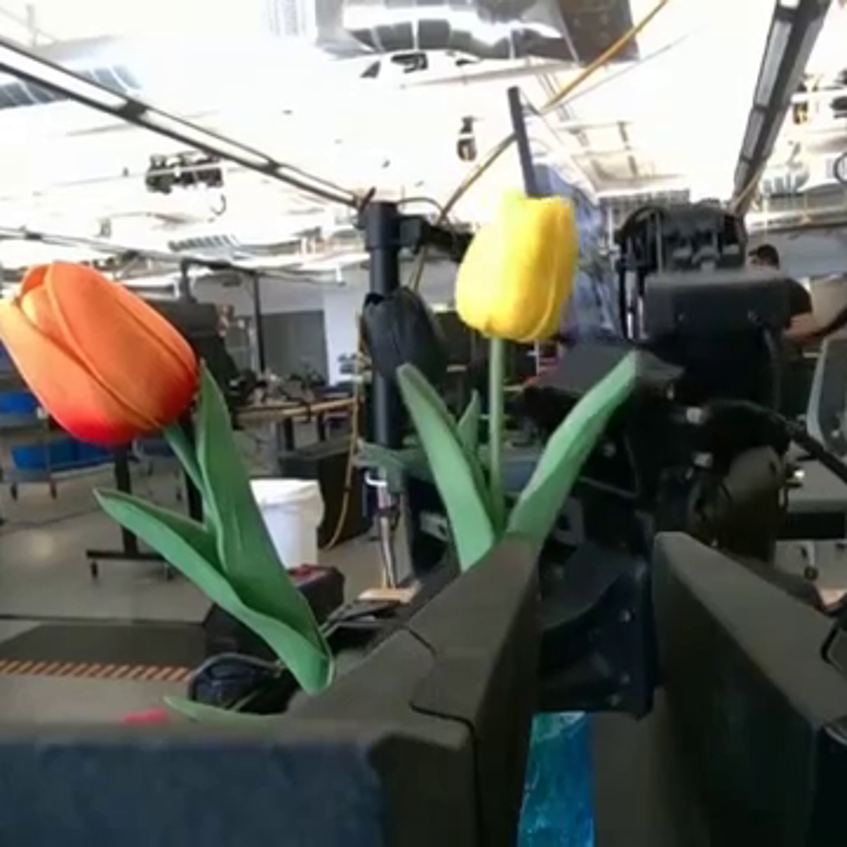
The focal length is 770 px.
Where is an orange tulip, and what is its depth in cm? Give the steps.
Pixel: (97, 354)
Opposite edges: (42, 404), (144, 302)
Size in the image = √((144 − 42)² + (404 − 302)²) = 144 px
Actual size ≈ 3.3 cm
Distance = focal length × actual size / size in the image = 770 × 3.3 / 144 = 17.6 cm
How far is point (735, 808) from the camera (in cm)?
7.3
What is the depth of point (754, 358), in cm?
30.6
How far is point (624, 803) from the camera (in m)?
0.492
